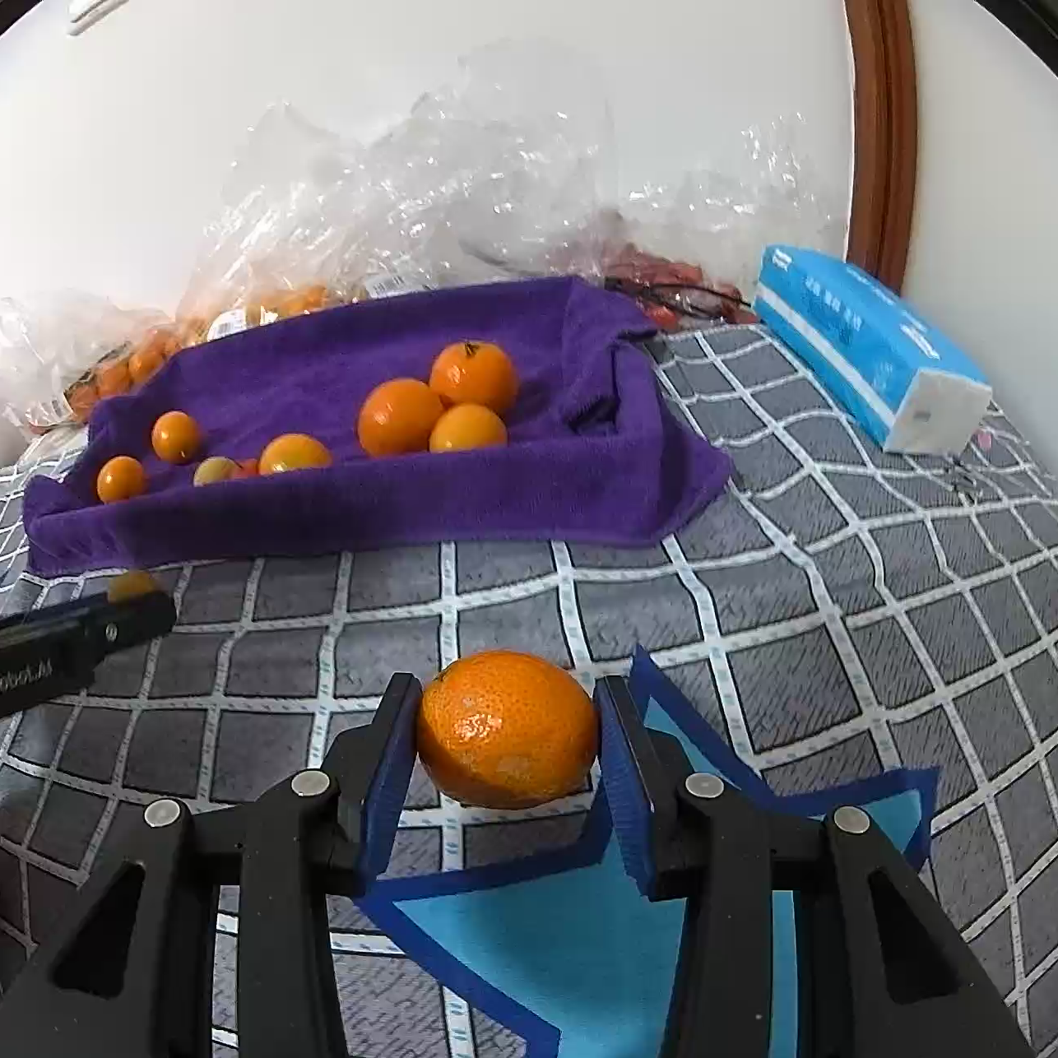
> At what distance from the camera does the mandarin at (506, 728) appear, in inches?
3.8 in
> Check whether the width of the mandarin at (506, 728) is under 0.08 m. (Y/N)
Y
